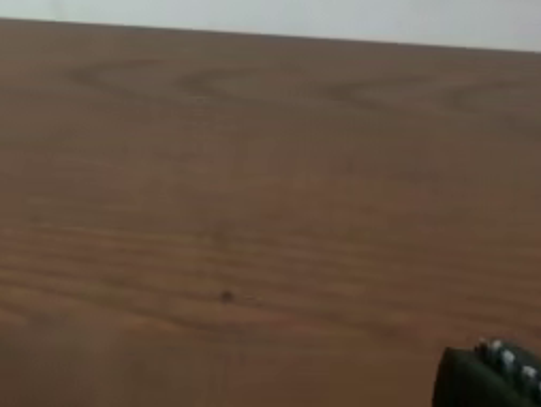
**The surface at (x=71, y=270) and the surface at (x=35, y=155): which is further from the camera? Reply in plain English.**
Of the pair the surface at (x=71, y=270) and the surface at (x=35, y=155), the one farther out is the surface at (x=35, y=155).

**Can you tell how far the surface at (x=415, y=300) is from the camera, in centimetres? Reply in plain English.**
The surface at (x=415, y=300) has a depth from the camera of 37.6 centimetres.

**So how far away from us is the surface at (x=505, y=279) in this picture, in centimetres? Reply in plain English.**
From where the picture was taken, the surface at (x=505, y=279) is about 40.6 centimetres away.

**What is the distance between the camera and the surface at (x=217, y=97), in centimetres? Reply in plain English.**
The surface at (x=217, y=97) lies at roughly 51.3 centimetres from the camera.

